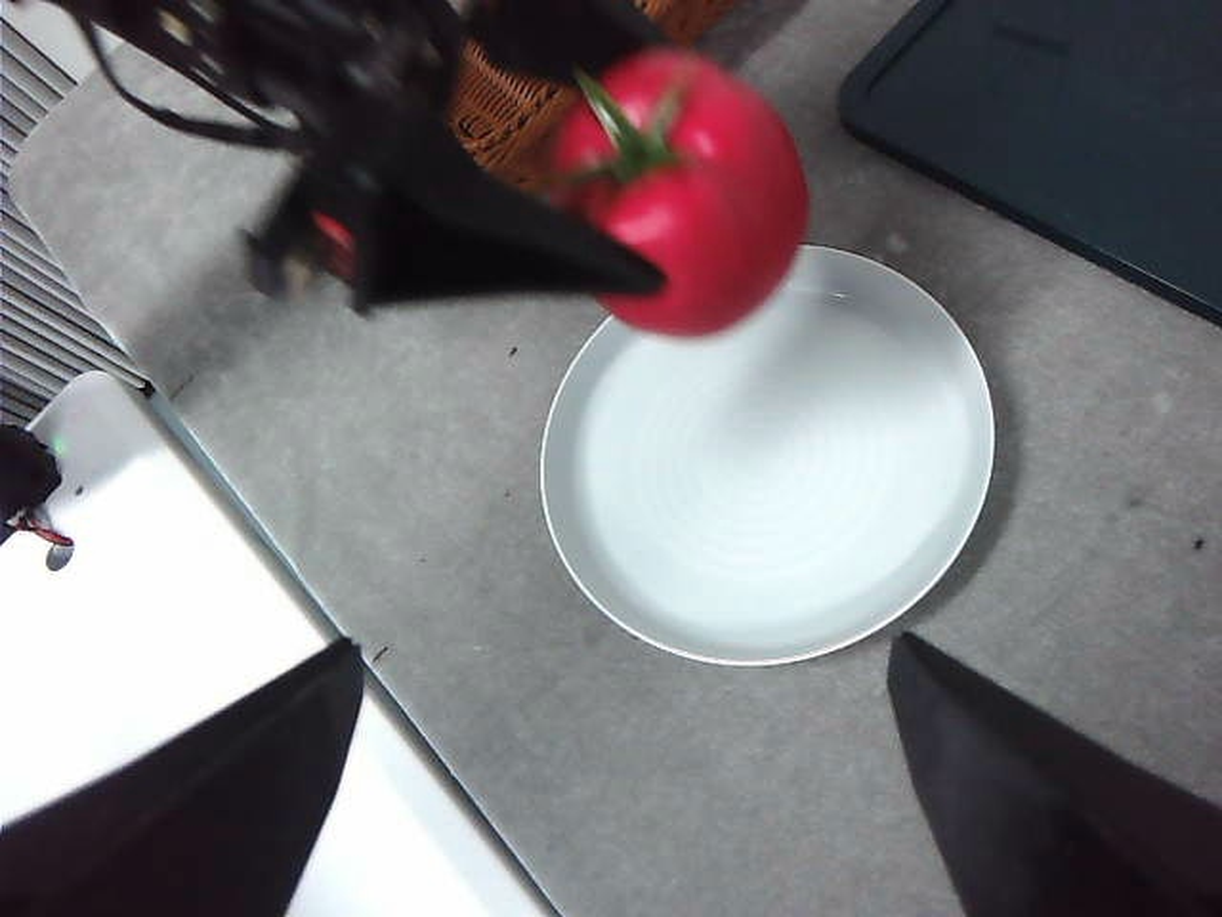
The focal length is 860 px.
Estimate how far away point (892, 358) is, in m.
0.360
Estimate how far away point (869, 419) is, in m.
0.355
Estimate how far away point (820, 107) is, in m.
0.427
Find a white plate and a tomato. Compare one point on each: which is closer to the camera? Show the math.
White plate: pixel (760, 486), depth ≈ 36.0 cm
Tomato: pixel (701, 191), depth ≈ 22.0 cm
Compare the depths: 22.0 < 36.0
Closer to the camera: tomato
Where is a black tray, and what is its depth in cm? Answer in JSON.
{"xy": [1072, 115], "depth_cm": 37.6}
